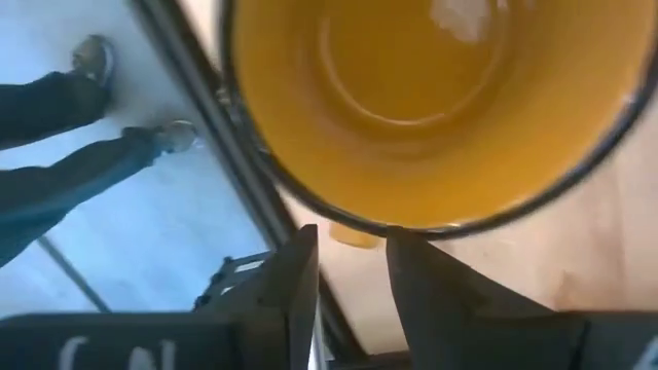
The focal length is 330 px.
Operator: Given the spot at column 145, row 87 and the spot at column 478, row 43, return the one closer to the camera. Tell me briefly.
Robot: The spot at column 478, row 43, I think.
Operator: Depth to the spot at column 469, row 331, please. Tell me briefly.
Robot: 6.4cm from the camera.
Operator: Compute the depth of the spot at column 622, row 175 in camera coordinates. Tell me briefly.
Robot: 17.4cm or so.
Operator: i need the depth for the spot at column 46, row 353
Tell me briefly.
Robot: Roughly 3.4cm from the viewpoint.
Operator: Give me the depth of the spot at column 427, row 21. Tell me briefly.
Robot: Its depth is about 16.1cm.
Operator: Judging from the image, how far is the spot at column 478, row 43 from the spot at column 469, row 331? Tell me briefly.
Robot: 14.4cm
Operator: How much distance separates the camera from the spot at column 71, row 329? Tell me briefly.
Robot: 3.3cm from the camera.
